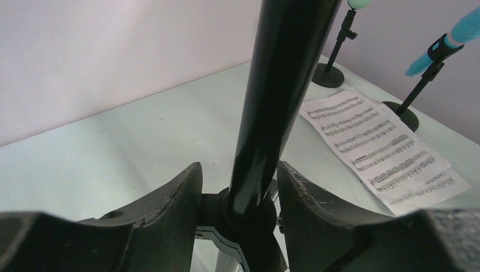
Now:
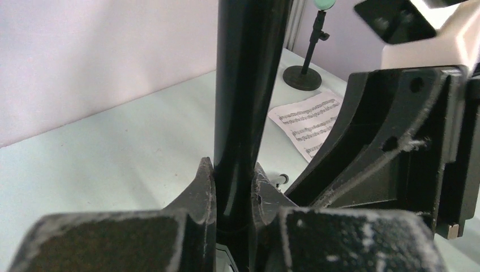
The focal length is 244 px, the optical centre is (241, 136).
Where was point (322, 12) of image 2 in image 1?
[353, 11]
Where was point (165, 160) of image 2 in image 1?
[202, 149]
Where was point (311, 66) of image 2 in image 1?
[334, 64]
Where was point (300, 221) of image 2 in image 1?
on the gripper
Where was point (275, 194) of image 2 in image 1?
on the gripper
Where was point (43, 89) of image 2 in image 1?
[87, 77]
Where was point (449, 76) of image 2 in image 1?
out of view
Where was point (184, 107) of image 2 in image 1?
[215, 100]
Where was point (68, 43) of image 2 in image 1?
[114, 32]
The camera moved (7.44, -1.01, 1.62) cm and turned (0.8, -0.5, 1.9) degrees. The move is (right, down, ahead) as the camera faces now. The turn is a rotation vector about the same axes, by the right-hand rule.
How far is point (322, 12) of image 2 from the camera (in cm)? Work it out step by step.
Match in image 1: (353, 11)
Lens distortion: small
Corrected for the turn = (353, 11) rotated by (-0.8, 0.5, -1.9) degrees = (351, 11)
Disparity in x = 351 - 322 = 29 px
Pixels from centre = 351 - 241 = 110 px
Depth = (focal length * move right - pixels from centre * move ahead) / disparity = (244 * 7.44 - 110 * 1.62) / 29 = (1815.36 - 178.2) / 29 = 1637.16 / 29 = 56.5 cm
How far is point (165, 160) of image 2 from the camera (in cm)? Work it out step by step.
Match in image 1: (202, 149)
Lens distortion: small
Corrected for the turn = (202, 149) rotated by (-0.8, 0.5, -1.9) degrees = (205, 154)
Disparity in x = 205 - 165 = 40 px
Pixels from centre = 205 - 241 = -36 px
Depth = (focal length * move right - pixels from centre * move ahead) / disparity = (244 * 7.44 - (-36) * 1.62) / 40 = (1815.36 - (-58.32)) / 40 = 1873.68 / 40 = 46.8 cm
